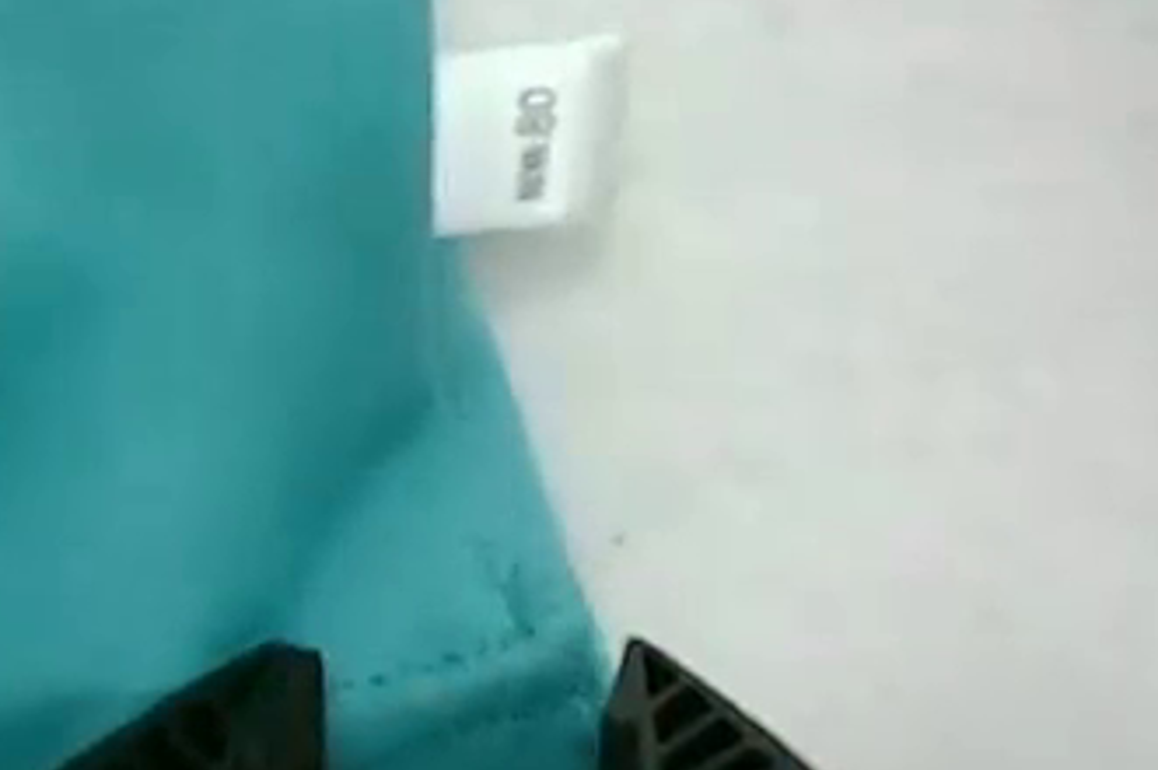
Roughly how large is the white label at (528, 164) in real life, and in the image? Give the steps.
Physical size ≈ 1.4 cm
Edges: (528, 47), (528, 229)
Size in pixels = 229 - 47 = 182 px
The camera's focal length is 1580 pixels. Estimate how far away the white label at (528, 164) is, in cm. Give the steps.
Distance from the camera = focal length * physical size / size in pixels = 1580 * 1.4 / 182 = 12.2 cm
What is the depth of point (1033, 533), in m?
0.136
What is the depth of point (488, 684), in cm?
13.5
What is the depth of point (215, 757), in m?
0.118
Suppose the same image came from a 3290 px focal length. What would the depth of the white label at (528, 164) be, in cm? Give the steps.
Distance from the camera = focal length * physical size / size in pixels = 3290 * 1.4 / 182 = 25.3 cm
